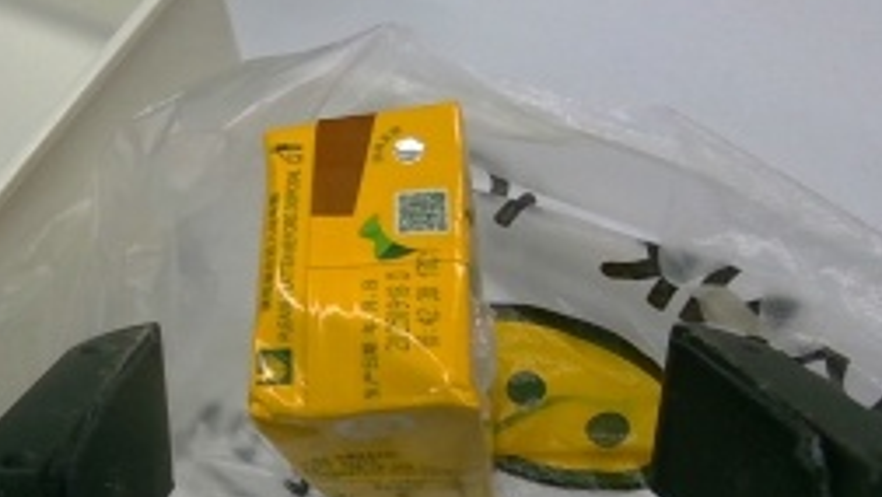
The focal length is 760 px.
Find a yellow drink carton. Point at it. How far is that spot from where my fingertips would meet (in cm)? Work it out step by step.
Where the fingertips would meet: pixel (429, 393), depth: about 11.2 cm
Yellow drink carton: pixel (372, 355), depth: about 13.0 cm
Forward = object depth - fingertip depth = 13.0 - 11.2 = 1.8 cm
Right of the fingertips: about -0.8 cm
Down from the fingertips: about -0.5 cm
Total distance = sqrt(forward^2 + right^2 + down^2) = sqrt(1.8^2 + (-0.8)^2 + (-0.5)^2) = 2.0 cm
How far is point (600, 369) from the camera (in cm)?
23.1
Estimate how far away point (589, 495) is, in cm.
21.9
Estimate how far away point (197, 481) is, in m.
0.240
